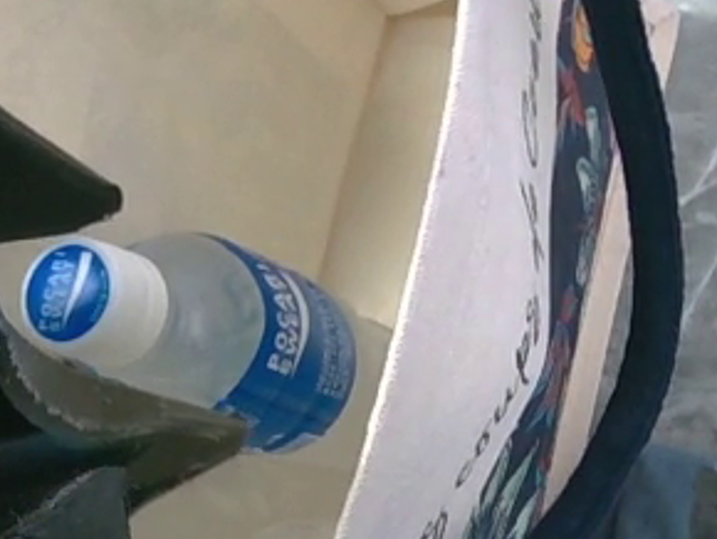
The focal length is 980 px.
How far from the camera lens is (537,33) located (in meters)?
0.199

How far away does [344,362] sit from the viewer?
321 mm

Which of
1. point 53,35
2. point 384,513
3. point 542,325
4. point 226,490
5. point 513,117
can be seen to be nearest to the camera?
point 384,513

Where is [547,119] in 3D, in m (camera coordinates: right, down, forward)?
(0.041, -0.032, 0.214)

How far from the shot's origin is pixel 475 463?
20.8cm

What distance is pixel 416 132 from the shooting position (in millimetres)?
449

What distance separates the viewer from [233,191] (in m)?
0.389

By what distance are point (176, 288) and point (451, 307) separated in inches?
4.31

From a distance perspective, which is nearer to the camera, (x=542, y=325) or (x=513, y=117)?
(x=513, y=117)

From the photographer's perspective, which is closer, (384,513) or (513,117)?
(384,513)

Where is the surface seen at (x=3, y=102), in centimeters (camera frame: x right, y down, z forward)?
(-10.0, -4.7, 29.1)

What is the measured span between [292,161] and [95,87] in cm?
11.7

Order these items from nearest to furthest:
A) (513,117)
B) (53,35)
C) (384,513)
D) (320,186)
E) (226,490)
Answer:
(384,513), (513,117), (53,35), (226,490), (320,186)

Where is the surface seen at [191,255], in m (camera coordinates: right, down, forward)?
(-0.046, -0.003, 0.276)

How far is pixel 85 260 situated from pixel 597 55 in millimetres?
134

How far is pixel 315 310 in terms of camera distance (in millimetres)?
308

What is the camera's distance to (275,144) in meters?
0.411

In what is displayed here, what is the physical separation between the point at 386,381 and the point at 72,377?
6.3 cm

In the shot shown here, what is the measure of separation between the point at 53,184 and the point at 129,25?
0.090m

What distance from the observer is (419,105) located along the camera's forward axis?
17.78 inches

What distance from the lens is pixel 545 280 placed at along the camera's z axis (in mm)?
232
